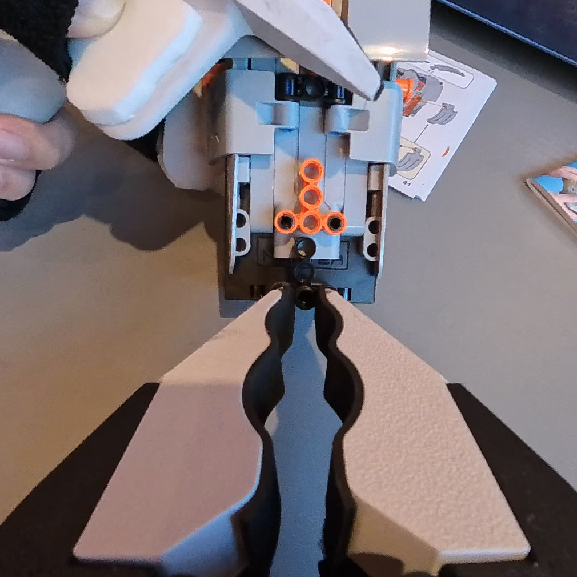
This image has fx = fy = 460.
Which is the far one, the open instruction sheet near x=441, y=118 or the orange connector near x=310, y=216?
the open instruction sheet
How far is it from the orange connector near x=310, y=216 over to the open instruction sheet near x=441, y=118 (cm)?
16.2 cm
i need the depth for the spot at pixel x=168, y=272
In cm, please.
20.3 cm
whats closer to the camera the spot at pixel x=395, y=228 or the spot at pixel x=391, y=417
the spot at pixel x=391, y=417
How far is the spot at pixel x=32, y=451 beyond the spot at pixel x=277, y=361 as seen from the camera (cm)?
5.4 cm
